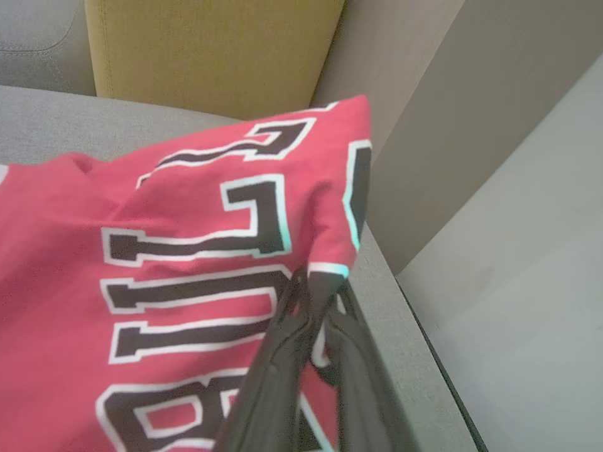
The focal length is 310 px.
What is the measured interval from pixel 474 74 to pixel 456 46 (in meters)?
0.041

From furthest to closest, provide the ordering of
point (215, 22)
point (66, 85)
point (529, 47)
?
point (66, 85)
point (215, 22)
point (529, 47)

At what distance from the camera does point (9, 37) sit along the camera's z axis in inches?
15.96

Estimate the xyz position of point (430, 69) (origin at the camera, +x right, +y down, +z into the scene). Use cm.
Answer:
(12.8, -15.5, 30.9)

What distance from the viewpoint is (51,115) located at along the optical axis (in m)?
0.280

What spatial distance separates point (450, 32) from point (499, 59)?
6.9cm

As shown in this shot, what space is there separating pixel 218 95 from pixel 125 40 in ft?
0.384

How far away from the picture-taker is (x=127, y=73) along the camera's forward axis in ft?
1.327

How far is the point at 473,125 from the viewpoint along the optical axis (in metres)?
0.370

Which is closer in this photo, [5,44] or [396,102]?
[396,102]

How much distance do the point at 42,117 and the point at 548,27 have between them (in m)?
0.477

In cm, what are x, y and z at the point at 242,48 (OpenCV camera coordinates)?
(-7.3, -22.2, 40.3)

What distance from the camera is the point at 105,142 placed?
27.4cm

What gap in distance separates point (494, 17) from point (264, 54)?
26.3 cm

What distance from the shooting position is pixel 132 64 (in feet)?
1.301

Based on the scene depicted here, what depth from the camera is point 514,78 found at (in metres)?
0.332

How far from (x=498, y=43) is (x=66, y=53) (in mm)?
543

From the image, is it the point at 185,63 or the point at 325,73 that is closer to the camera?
the point at 185,63

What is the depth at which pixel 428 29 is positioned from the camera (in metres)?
0.307

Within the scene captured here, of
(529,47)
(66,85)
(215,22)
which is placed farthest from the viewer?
(66,85)

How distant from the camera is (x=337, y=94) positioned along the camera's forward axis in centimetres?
45.7

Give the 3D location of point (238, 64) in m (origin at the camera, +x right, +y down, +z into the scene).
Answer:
(-0.081, -0.208, 0.418)
